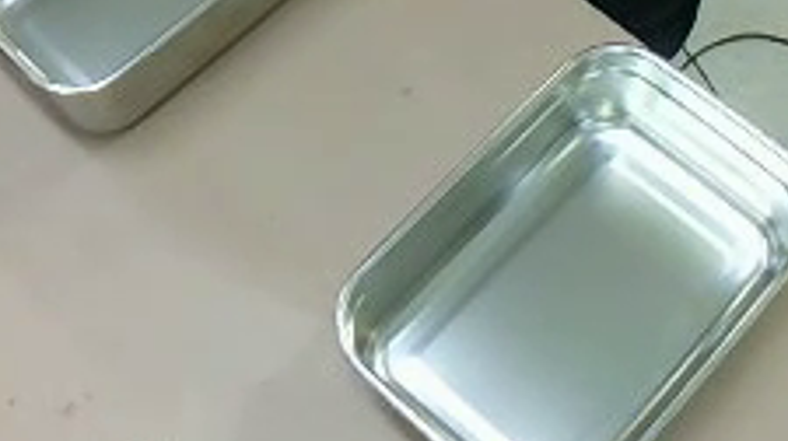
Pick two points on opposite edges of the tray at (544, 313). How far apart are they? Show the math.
True size ≈ 13.2 cm
Opposite edges: (469, 157), (699, 387)
Apparent size = √((699 - 469)² + (387 - 157)²) = 325 px
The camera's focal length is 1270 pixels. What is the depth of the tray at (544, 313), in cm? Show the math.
Depth = focal length × true size / apparent size = 1270 × 13.2 / 325 = 51.6 cm
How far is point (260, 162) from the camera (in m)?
0.570
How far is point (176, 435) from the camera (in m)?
0.508
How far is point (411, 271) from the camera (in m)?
0.522
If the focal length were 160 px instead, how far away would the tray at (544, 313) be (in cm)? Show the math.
Depth = focal length × true size / apparent size = 160 × 13.2 / 325 = 6.5 cm
